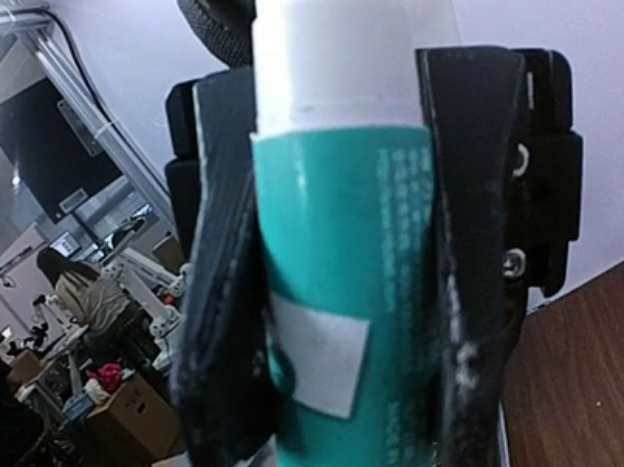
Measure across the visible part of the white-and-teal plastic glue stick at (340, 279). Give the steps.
Actual span: about 1.9 cm
Edges: (270, 283), (433, 276)
Apparent span = sqrt((433 - 270)^2 + (283 - 276)^2) = 163 px
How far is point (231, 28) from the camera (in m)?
0.18
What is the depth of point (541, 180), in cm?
11.1
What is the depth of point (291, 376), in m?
0.06
